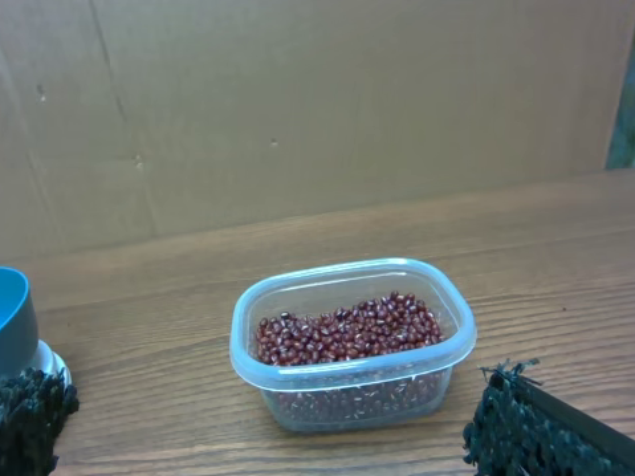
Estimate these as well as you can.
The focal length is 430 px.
[request] Less than 690 millimeters between the lens and the spot at pixel (556, 275)? Answer in JSON.
[reply] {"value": true}
[request] Give me the depth of the spot at pixel (347, 340). (in millimetres) Answer in JSON.
[reply] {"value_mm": 306}
[request] Is the gap between the camera and the spot at pixel (424, 35) smaller than 1200 millimeters? Answer in JSON.
[reply] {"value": true}
[request] Work out how far the spot at pixel (481, 52) is from the camera's viewpoint. (in millimetres) Answer in JSON.
[reply] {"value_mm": 572}
